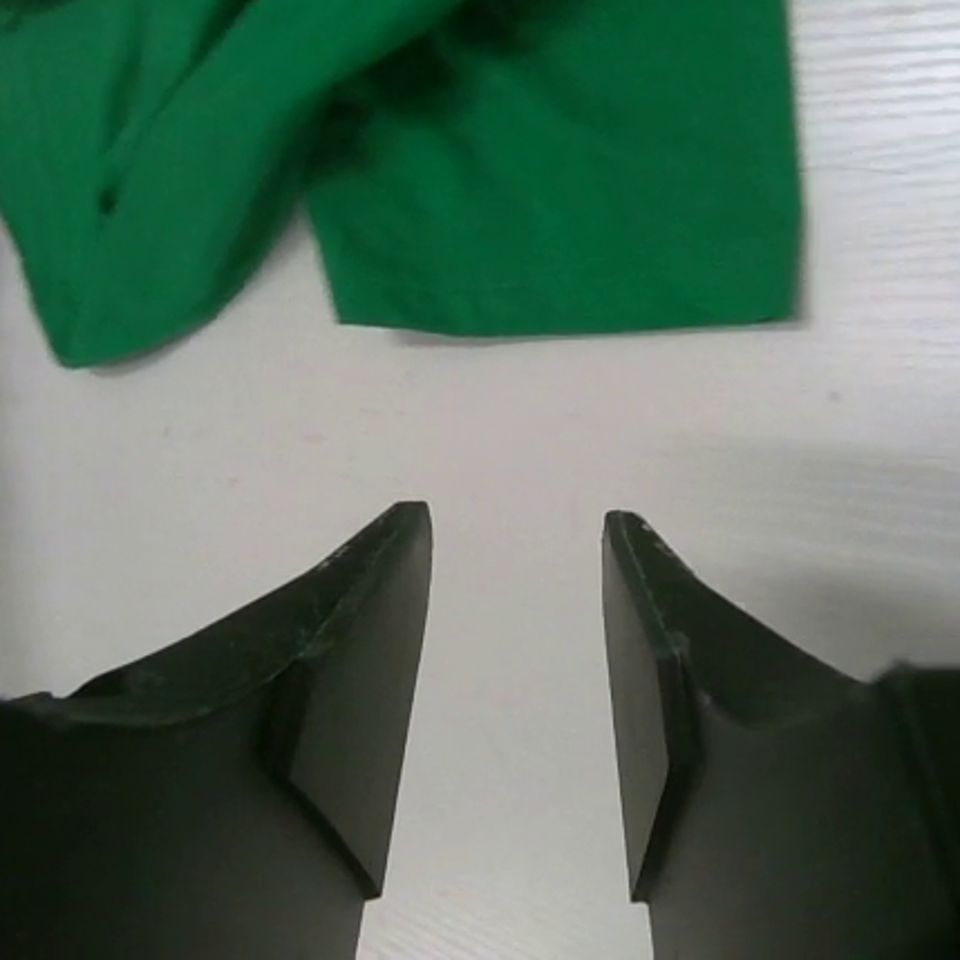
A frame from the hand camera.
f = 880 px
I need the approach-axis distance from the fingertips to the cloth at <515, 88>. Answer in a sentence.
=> The approach-axis offset between the TCP and the cloth at <515, 88> is 150 millimeters.
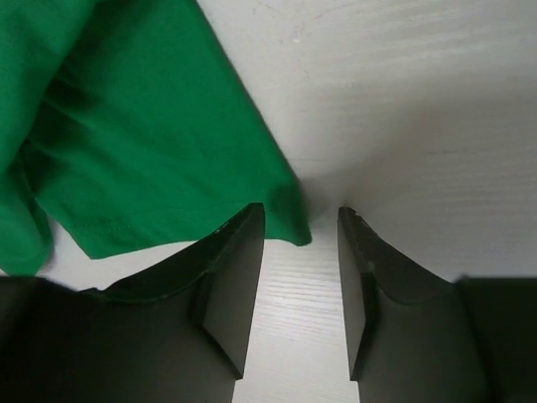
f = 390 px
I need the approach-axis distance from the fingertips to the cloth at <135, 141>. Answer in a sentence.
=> The approach-axis offset between the TCP and the cloth at <135, 141> is 40 millimeters.
